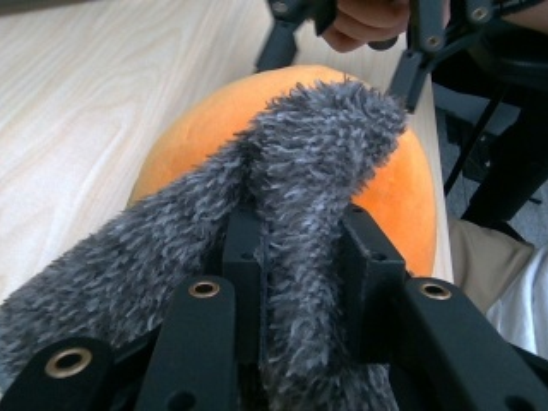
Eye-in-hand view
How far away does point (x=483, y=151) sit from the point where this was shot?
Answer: 140.6 cm.
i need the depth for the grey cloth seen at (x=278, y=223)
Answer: 9.0 cm.
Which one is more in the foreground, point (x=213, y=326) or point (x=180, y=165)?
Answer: Point (x=213, y=326).
